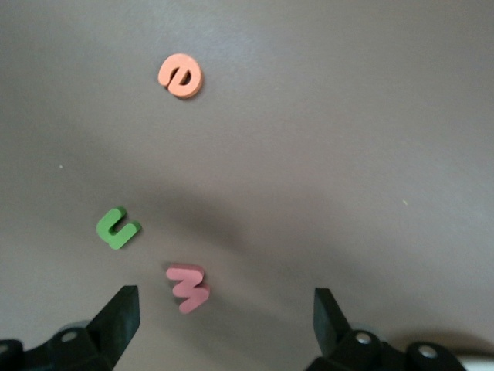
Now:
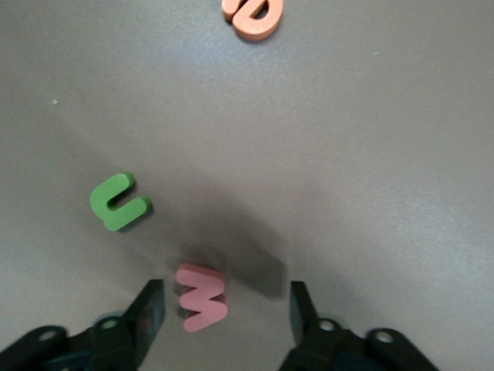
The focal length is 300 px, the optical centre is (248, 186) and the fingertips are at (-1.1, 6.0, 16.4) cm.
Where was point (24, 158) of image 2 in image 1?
[47, 208]
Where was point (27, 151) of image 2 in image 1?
[48, 203]
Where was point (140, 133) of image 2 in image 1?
[122, 177]
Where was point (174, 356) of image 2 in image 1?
[178, 333]
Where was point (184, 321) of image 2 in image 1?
[179, 306]
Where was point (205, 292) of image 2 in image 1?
[189, 282]
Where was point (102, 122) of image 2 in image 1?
[95, 174]
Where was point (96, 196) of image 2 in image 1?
[100, 227]
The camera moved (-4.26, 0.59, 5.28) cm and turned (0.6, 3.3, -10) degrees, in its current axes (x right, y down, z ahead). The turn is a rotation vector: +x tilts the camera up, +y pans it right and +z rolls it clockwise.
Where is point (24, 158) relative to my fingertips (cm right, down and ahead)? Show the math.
Same point in image 1: (47, 208)
Lens distortion: small
Corrected for the turn = (47, 208) rotated by (-0.6, -3.3, 10) degrees = (20, 174)
Disparity in y = 174 - 158 = 16 px
Pixels from centre = 174 - 186 = -12 px
Depth = (focal length × move down - pixels from centre × move ahead) / disparity = (300 × 0.59 - (-12) × 5.28) / 16 = (177 - (-63.36)) / 16 = 240.36 / 16 = 15.0 cm
Right of the camera ≈ -11.4 cm
Down from the camera ≈ -1.5 cm
Offset = (right, down, depth) - fingertips = (-11.4, -1.5, 15.0) - (-1.1, 6.0, 16.4) = (-10.3, -7.5, -1.4) cm
Between the fingers? no
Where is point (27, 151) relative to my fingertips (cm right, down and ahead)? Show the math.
Same point in image 1: (48, 203)
Lens distortion: small
Corrected for the turn = (48, 203) rotated by (-0.6, -3.3, 10) degrees = (22, 169)
Disparity in y = 169 - 151 = 18 px
Pixels from centre = 169 - 186 = -17 px
Depth = (focal length × move down - pixels from centre × move ahead) / disparity = (300 × 0.59 - (-17) × 5.28) / 18 = (177 - (-89.76)) / 18 = 266.76 / 18 = 14.8 cm
Right of the camera ≈ -11.1 cm
Down from the camera ≈ -1.8 cm
Offset = (right, down, depth) - fingertips = (-11.1, -1.8, 14.8) - (-1.1, 6.0, 16.4) = (-10.0, -7.8, -1.6) cm
Between the fingers? no
